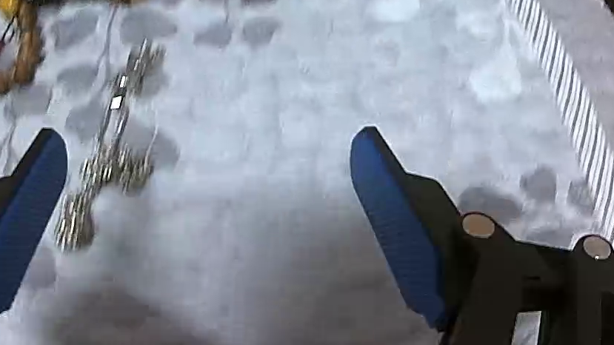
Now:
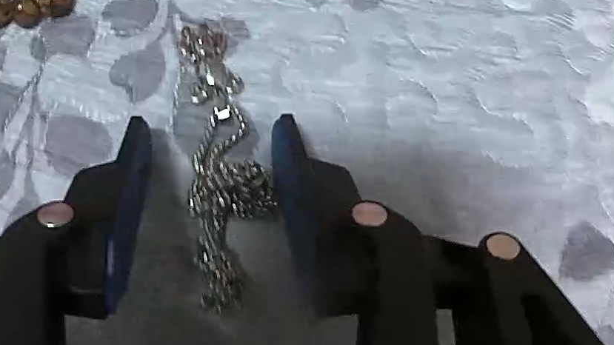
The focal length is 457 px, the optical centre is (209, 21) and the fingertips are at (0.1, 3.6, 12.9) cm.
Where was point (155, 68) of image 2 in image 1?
[97, 115]
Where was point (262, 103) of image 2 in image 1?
[179, 130]
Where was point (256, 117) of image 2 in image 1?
[175, 141]
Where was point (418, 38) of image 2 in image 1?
[306, 61]
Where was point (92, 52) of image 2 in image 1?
[50, 110]
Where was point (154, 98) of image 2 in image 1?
[98, 137]
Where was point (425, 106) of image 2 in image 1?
[313, 114]
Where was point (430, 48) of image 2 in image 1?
[318, 68]
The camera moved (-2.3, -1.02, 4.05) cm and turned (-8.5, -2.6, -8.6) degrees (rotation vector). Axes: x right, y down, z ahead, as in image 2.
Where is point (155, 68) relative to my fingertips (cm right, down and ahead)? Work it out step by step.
Same point in image 1: (97, 115)
Lens distortion: too large to triangulate
Estimated depth ≈ 14.4 cm
Right of the camera = (x - centre x) * depth / focal length = (155 - 209) * 14.4 / 457 = -1.7 cm
Down from the camera = (y - centre y) * depth / focal length = (68 - 21) * 14.4 / 457 = 1.5 cm
Offset = (right, down, depth) - fingertips = (-1.7, 1.5, 14.4) - (0.1, 3.6, 12.9) = (-1.8, -2.1, 1.5) cm
If I closed now, would that point be between the fingertips? no
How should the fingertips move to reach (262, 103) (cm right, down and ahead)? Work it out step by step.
Same point in image 1: (179, 130)
Lens distortion: small
Without the rotation = (179, 130) rotated by (8.5, 2.6, 8.6) degrees = (190, 56)
Parallax in x = 190 - 262 = -72 px
Pixels from centre = 190 - 209 = -19 px
Depth = (focal length * move right - pixels from centre * move ahead) / parallax = (457 * (-2.3) - (-19) * 4.05) / (-72) = (-1051.1 - (-76.95)) / (-72) = -974.15 / (-72) = 13.5 cm
Right of the camera = (x - centre x) * depth / focal length = (262 - 209) * 13.5 / 457 = 1.6 cm
Down from the camera = (y - centre y) * depth / focal length = (103 - 21) * 13.5 / 457 = 2.4 cm
Offset = (right, down, depth) - fingertips = (1.6, 2.4, 13.5) - (0.1, 3.6, 12.9) = (1.5, -1.2, 0.6) cm
If I closed now, would that point be between the fingertips? maybe
